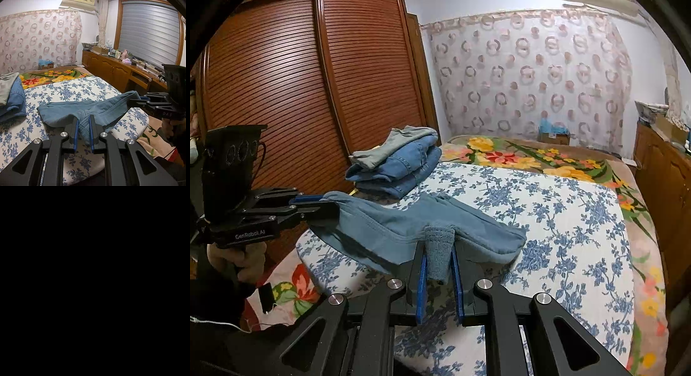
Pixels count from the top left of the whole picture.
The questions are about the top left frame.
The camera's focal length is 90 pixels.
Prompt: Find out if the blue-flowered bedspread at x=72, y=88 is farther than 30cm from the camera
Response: Yes.

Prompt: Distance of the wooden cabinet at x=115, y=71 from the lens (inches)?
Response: 61.9in.

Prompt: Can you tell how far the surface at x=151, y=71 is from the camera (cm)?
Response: 131.5cm.

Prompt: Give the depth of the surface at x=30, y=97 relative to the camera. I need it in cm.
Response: 33.8cm.

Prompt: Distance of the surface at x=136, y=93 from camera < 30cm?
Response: Yes.

